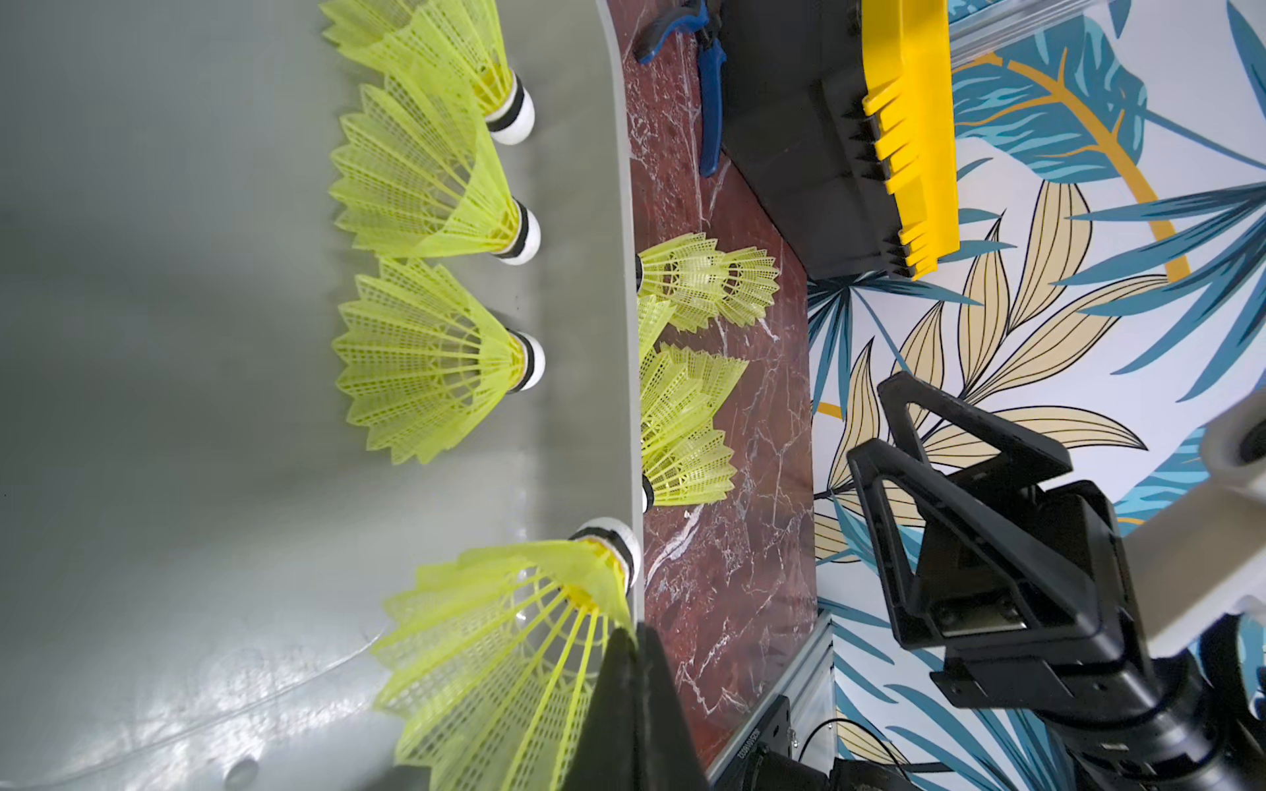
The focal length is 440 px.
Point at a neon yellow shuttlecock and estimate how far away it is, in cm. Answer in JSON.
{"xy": [432, 358], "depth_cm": 17.7}
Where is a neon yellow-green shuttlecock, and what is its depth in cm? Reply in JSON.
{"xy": [749, 267], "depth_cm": 36.2}
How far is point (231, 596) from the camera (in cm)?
13.4
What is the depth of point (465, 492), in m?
0.196
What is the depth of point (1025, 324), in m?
0.547
